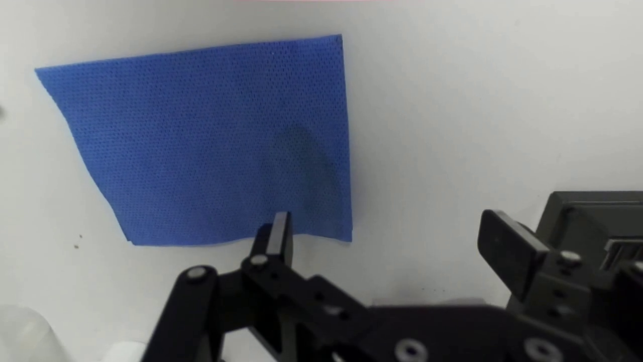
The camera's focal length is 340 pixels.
<question>is point x=78, y=89 further away than 100mm from cam
True or false?</question>
<answer>true</answer>
<question>is point x=115, y=176 further away than 200mm from cam
True or false?</question>
<answer>true</answer>
<question>is point x=459, y=269 further away than 700mm from cam
True or false?</question>
<answer>false</answer>
<question>is point x=586, y=66 further away than 400mm from cam
True or false?</question>
<answer>false</answer>
<question>is point x=288, y=61 further away than 100mm from cam
True or false?</question>
<answer>true</answer>
<question>is point x=602, y=164 further away than 700mm from cam
True or false?</question>
<answer>false</answer>
